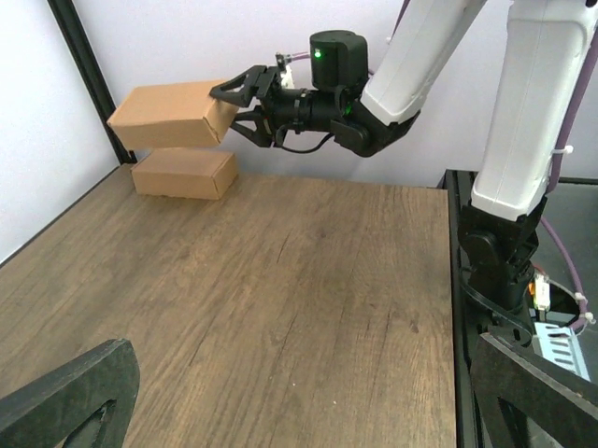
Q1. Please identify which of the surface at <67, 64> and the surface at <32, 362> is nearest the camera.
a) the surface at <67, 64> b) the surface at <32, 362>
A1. b)

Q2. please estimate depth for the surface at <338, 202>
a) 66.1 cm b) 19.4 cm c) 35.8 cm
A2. a)

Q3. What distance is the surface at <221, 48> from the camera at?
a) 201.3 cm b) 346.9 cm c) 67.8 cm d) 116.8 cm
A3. c)

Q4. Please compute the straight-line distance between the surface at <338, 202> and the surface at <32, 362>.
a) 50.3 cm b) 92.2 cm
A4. a)

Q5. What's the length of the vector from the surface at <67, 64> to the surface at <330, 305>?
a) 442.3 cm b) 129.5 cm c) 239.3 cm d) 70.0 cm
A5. d)

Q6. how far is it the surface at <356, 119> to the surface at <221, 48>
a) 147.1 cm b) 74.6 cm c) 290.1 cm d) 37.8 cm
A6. d)

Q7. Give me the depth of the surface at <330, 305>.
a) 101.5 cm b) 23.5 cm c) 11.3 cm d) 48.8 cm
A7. d)

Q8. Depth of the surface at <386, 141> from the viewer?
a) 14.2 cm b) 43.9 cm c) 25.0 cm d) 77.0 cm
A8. b)

